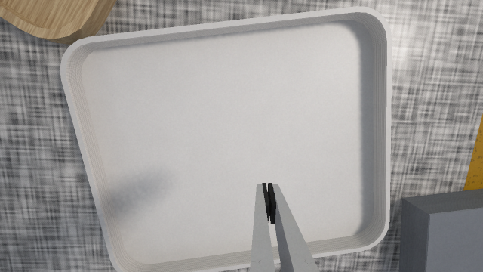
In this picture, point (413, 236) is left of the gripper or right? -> Right
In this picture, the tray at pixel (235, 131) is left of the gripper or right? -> Left
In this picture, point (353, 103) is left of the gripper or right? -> Right
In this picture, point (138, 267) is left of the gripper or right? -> Left
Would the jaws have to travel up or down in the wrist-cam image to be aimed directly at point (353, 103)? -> Up
